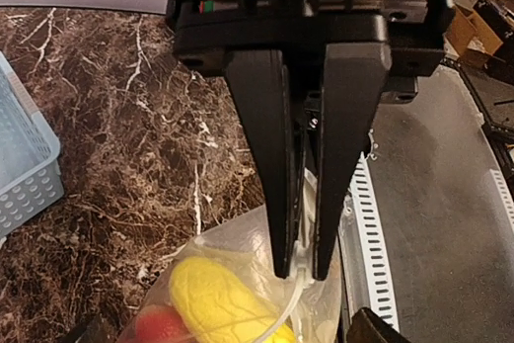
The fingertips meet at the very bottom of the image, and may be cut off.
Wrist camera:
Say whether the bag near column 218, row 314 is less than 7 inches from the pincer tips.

Yes

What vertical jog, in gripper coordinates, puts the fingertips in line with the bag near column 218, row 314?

Down by 2.6 inches

